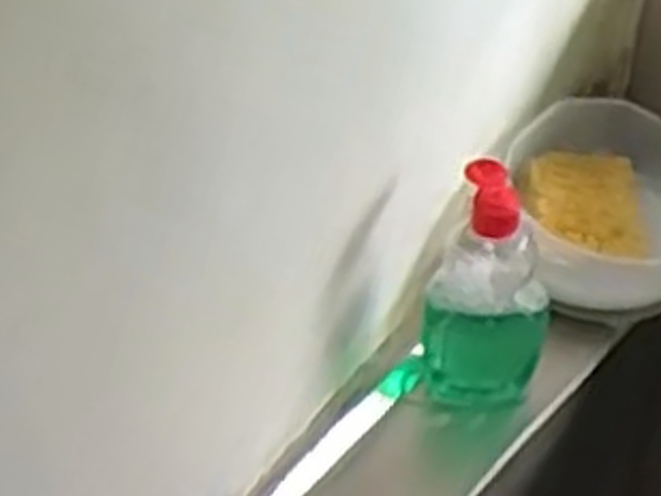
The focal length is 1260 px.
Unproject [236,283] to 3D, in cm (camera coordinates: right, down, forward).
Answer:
(-4.7, 1.8, 63.2)

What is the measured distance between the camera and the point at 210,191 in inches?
23.15

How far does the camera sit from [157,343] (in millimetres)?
590

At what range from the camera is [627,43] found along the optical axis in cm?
95.1

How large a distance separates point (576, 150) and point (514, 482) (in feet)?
0.785

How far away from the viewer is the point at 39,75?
47.4cm

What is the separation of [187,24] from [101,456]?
204mm

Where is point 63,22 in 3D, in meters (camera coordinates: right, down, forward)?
(-0.103, -0.088, 0.484)

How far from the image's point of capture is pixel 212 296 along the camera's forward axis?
0.618 meters

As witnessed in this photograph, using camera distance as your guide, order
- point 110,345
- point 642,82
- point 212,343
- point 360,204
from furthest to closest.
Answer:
point 642,82
point 360,204
point 212,343
point 110,345

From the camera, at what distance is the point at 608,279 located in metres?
0.813

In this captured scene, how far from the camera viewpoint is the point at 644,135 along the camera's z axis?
88.7 centimetres

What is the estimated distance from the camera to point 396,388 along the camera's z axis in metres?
0.798

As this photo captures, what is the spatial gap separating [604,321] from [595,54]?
0.212 metres

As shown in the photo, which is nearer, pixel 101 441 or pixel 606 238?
pixel 101 441

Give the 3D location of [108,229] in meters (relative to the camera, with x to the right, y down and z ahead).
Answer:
(-0.094, -0.008, 0.531)

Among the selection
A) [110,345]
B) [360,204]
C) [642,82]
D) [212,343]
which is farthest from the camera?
[642,82]

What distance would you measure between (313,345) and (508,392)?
132 mm

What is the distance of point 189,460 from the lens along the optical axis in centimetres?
65.5

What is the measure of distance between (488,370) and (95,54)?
38.2 centimetres

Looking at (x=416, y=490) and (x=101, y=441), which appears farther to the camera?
(x=416, y=490)

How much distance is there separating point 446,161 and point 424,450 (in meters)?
0.181

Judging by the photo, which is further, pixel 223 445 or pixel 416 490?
pixel 416 490
